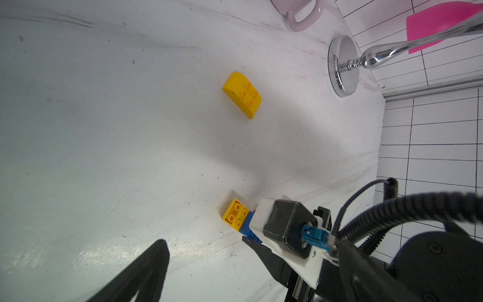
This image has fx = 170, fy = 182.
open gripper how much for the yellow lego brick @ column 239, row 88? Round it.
Approximately 4cm.
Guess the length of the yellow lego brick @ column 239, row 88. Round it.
Approximately 6cm.
